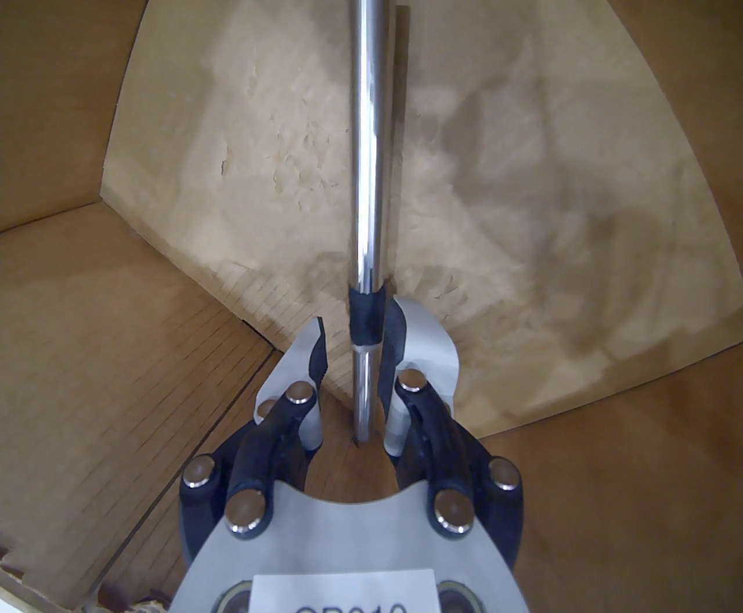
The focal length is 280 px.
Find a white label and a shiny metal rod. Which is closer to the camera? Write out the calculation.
White label: at (398, 590), depth ≈ 4.8 cm
Shiny metal rod: at (372, 18), depth ≈ 7.2 cm
Compare the depths: 4.8 < 7.2
Closer: white label
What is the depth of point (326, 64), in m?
0.10
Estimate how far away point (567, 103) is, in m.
0.09
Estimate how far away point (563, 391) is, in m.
0.16
